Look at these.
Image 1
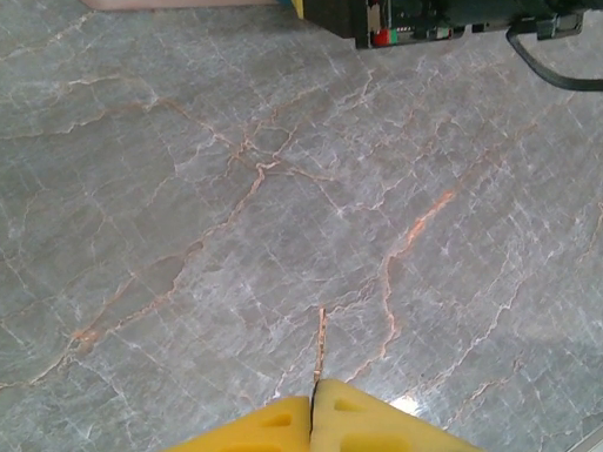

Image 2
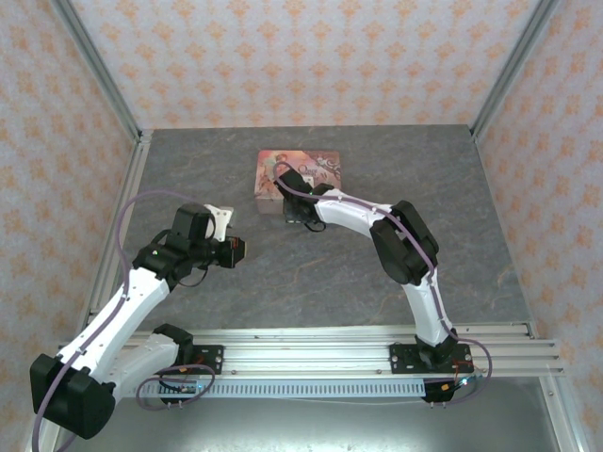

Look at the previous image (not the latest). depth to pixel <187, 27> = 26.1 centimetres
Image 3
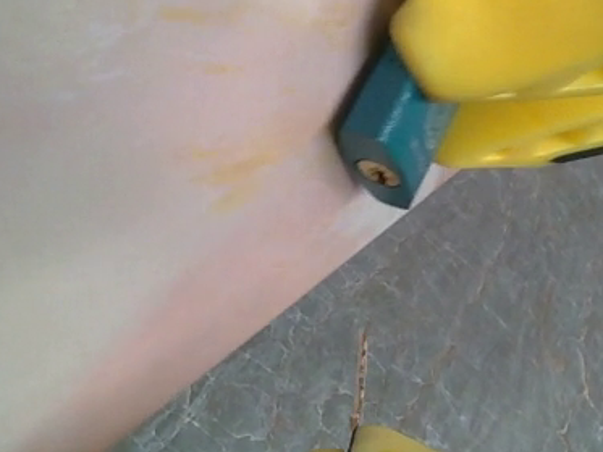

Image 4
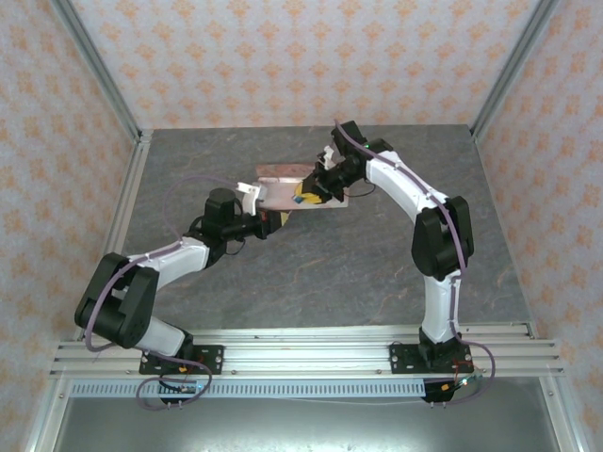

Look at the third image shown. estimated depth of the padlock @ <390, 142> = 9.9 centimetres
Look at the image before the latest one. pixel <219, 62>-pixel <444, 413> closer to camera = pixel <219, 62>
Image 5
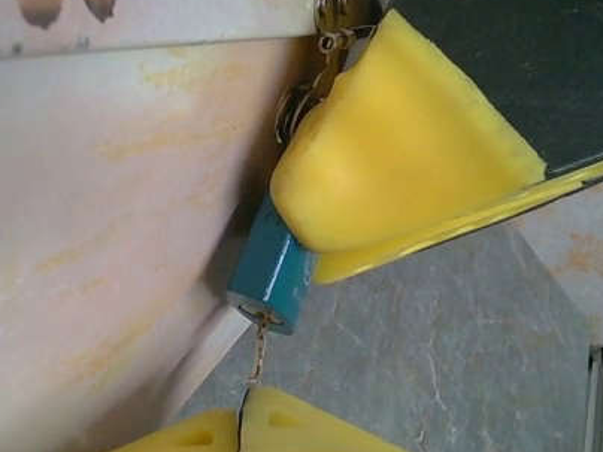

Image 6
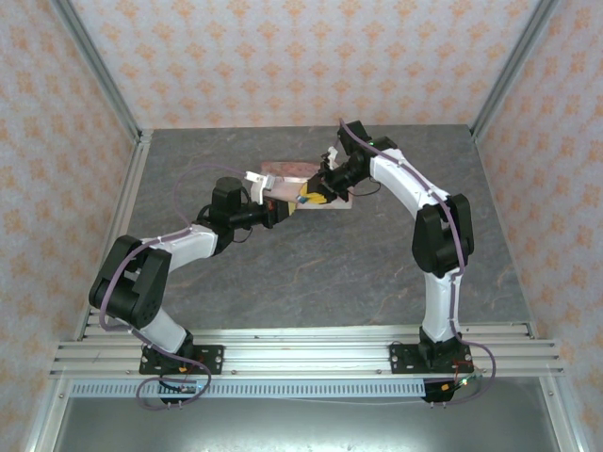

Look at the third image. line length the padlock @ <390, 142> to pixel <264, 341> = 17.7 centimetres
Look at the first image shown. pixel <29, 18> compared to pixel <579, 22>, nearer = pixel <579, 22>
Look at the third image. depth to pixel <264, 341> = 26.3 centimetres
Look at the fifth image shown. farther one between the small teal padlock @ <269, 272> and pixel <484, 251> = pixel <484, 251>
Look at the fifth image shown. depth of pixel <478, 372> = 46.2 centimetres
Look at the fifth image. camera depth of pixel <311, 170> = 9.7 centimetres
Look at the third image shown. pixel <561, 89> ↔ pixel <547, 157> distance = 3.2 centimetres
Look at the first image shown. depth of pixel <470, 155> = 32.6 centimetres
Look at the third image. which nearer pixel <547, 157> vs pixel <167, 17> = pixel <167, 17>
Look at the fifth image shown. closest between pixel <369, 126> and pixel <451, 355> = pixel <369, 126>
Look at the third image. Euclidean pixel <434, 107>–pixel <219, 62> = 4.6 centimetres
